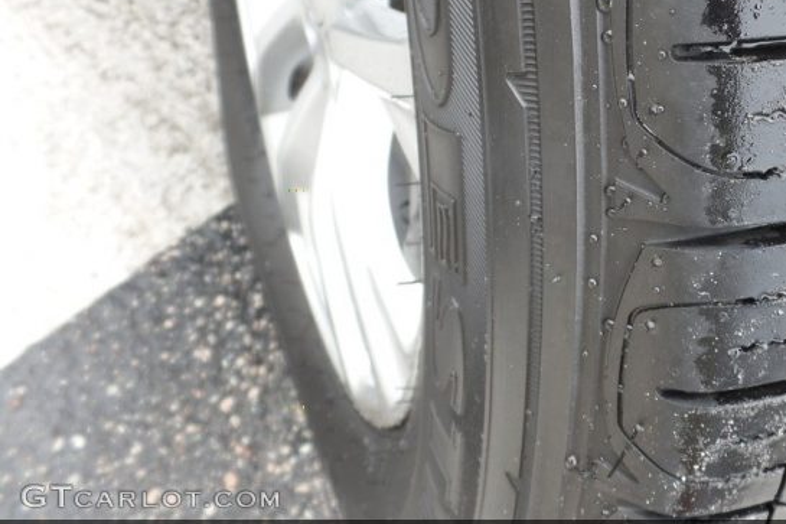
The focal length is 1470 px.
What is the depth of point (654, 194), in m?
0.310
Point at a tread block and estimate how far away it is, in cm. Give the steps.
Pixel: (721, 354)
Edges: (690, 478), (750, 233)
Size in the image = √((750 − 690)² + (478 − 233)²) = 252 px
Real size ≈ 5.5 cm
Depth = focal length × real size ÷ size in the image = 1470 × 5.5 ÷ 252 = 32.1 cm
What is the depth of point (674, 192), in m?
0.309
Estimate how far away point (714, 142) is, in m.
0.304
